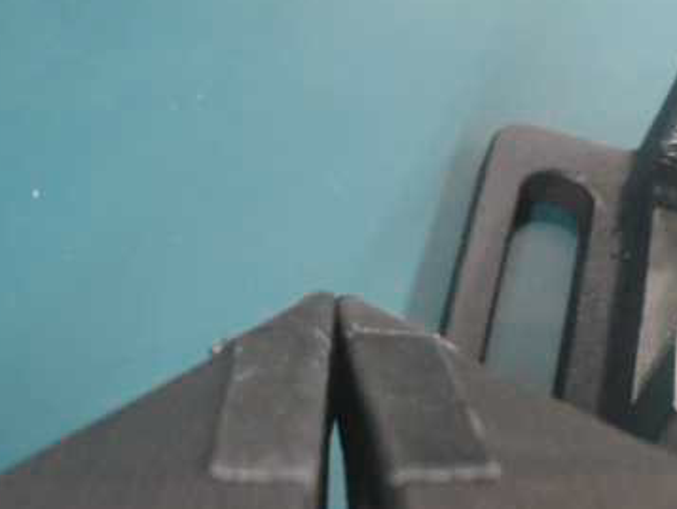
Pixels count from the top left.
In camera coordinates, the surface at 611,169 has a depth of 28.6 centimetres.
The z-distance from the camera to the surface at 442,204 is 27.6 centimetres.
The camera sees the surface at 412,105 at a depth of 29.3 centimetres.
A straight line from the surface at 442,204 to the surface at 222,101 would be 5.7 centimetres long.
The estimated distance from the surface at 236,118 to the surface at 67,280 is 6.0 centimetres.
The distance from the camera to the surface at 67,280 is 24.8 centimetres.
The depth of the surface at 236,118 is 28.1 centimetres.
